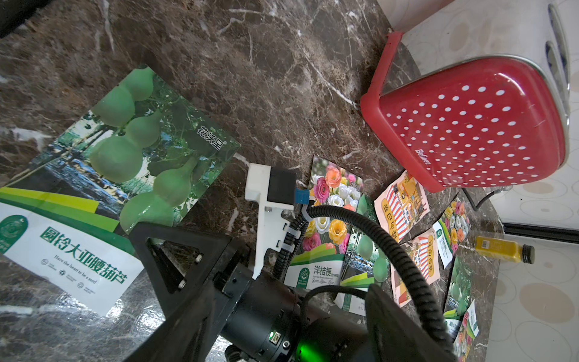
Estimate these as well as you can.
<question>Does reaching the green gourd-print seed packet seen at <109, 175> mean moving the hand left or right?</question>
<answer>In the photo, the green gourd-print seed packet seen at <109, 175> is found to the left of the gripper.</answer>
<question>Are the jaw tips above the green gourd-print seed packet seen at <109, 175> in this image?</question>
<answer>No.</answer>
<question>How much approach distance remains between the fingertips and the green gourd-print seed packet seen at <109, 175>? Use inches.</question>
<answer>The forward offset of the green gourd-print seed packet seen at <109, 175> from the gripper's fingertips along the gripper's pointing direction is 3.8in.</answer>
